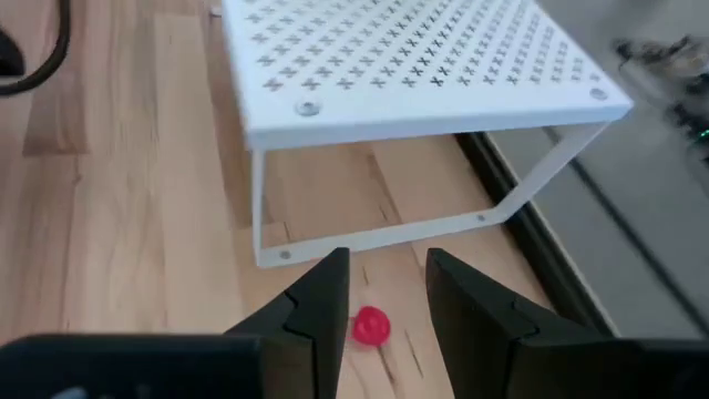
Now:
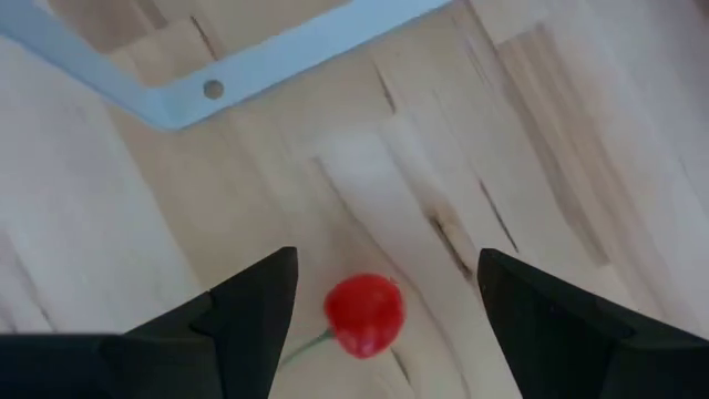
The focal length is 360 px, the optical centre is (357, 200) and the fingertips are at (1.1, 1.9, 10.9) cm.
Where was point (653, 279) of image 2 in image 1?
out of view
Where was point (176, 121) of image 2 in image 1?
[264, 264]
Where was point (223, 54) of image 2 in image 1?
[294, 241]
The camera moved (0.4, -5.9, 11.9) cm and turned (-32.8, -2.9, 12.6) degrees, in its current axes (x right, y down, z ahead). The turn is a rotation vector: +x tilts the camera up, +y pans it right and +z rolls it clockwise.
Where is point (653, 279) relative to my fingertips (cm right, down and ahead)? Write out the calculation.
In image 1: out of view, so can't triangulate
Depth ≈ 13.6 cm
Right of the camera ≈ 11.3 cm
Down from the camera ≈ 3.1 cm
Offset = (right, down, depth) − fingertips = (11.3, 3.1, 13.6) − (1.1, 1.9, 10.9) = (10.2, 1.2, 2.7) cm
Between the fingers? no
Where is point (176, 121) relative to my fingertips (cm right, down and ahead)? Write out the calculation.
In image 1: (264, 264)
Lens distortion: small
With the camera's turn undone = (264, 264) rotated by (32.8, 2.9, -12.6) degrees = (272, 70)
Parallax in x = 272 − 176 = 96 px
Pixels from centre = 272 − 357 = -85 px
Depth = (focal length × move right − pixels from centre × move ahead) ÷ parallax = (360 × 0.4 − (-85) × 11.9) ÷ 96 = (144 − (-1011.5)) ÷ 96 = 1155.5 ÷ 96 = 12.0 cm
Right of the camera = (x − centre x) × depth ÷ focal length = (176 − 357) × 12.0 ÷ 360 = -6.0 cm
Down from the camera = (y − centre y) × depth ÷ focal length = (121 − 200) × 12.0 ÷ 360 = -2.6 cm
Offset = (right, down, depth) − fingertips = (-6.0, -2.6, 12.0) − (1.1, 1.9, 10.9) = (-7.1, -4.5, 1.1) cm
Between the fingers? no
